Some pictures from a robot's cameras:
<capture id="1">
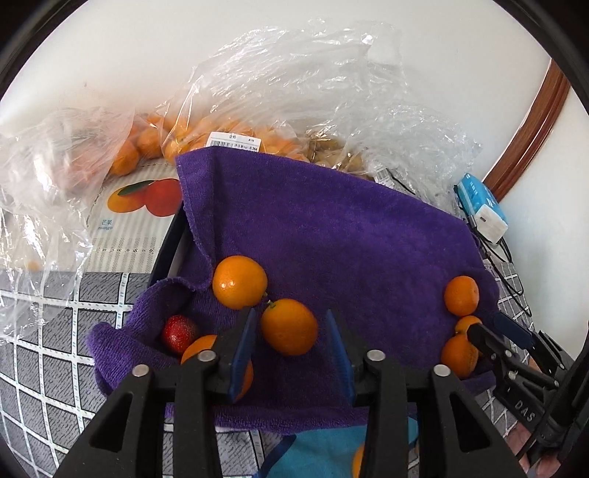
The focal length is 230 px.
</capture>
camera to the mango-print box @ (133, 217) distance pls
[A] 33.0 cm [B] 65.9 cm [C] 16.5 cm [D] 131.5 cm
C
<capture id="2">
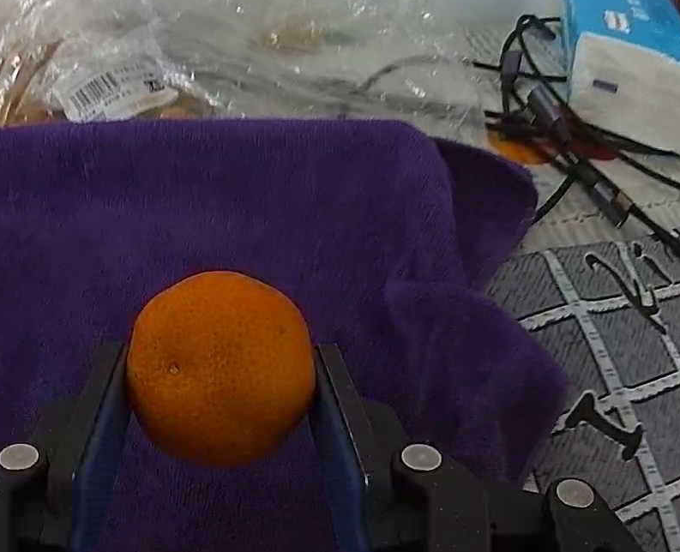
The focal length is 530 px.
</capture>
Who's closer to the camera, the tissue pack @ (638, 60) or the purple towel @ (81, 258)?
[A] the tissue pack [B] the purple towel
B
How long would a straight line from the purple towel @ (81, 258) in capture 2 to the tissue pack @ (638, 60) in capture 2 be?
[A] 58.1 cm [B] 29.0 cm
B
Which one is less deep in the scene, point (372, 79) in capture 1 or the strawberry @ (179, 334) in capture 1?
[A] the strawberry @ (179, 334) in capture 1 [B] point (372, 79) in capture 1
A
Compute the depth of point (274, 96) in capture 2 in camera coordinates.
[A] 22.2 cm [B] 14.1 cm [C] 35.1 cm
A
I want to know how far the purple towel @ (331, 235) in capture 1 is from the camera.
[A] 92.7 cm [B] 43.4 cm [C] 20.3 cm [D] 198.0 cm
C
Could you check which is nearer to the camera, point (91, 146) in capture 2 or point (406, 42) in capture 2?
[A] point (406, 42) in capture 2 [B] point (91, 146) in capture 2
B
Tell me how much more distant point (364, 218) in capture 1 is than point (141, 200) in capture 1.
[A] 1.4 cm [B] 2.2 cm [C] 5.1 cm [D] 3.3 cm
C
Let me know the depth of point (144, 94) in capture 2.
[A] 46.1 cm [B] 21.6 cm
B
